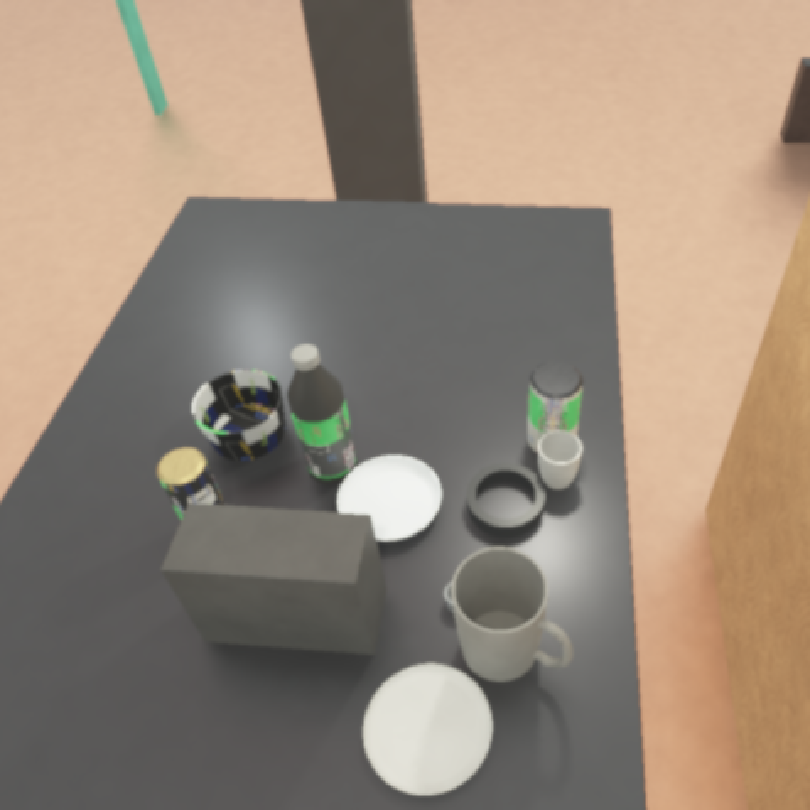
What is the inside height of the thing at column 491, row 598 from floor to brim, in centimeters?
12.1
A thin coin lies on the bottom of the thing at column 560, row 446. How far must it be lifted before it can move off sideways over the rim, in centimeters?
6.1
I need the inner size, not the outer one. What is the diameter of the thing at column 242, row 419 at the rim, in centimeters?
11.4
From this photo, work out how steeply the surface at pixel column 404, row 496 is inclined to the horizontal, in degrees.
0
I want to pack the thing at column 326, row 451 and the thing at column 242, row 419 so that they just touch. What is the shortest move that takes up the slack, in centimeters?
4.8
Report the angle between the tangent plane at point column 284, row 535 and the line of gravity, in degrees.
90
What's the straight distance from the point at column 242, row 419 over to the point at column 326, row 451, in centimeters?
19.5
